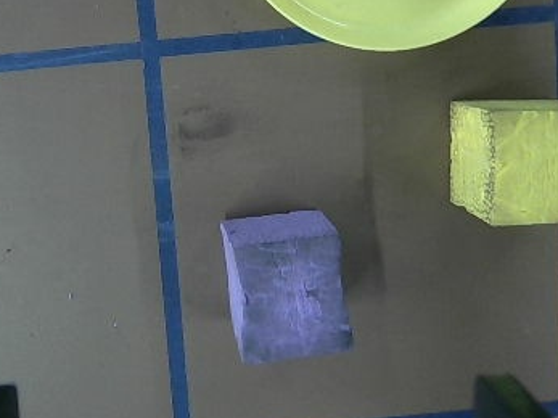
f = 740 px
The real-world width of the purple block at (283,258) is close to 0.057 m.
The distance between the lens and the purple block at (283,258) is 0.378 m.
